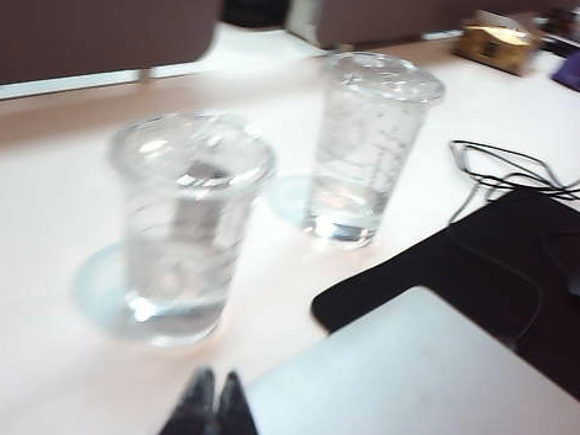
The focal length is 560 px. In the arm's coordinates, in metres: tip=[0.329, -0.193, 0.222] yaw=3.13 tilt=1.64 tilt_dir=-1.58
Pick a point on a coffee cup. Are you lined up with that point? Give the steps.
Coffee cup: pixel (191, 224)
Going straight down, the gripper lands: below the picture
Offset right in the picture ≈ -0.027 m
Offset up in the picture ≈ 0.195 m
Picture right, in the arm's axes = (cos(yaw), sin(yaw)) = (cos(3.13), sin(3.13)) = (-1.000, 0.012)
Picture up, in the arm's axes = (-sin(yaw), cos(yaw)) = (-0.012, -1.000)
Move = offset right * picture right + offset up * picture up = -0.027 * (-1.000, 0.012) + 0.195 * (-0.012, -1.000) = (0.025, -0.195) m
Target = tip + move = (0.329, -0.193) + (0.025, -0.195) = (0.354, -0.388) m
Distance to move = sqrt(0.025^2 + (-0.195)^2) = 0.197 m
Lined up (within 0.02 m)? 0.197 >= 0.02, so no
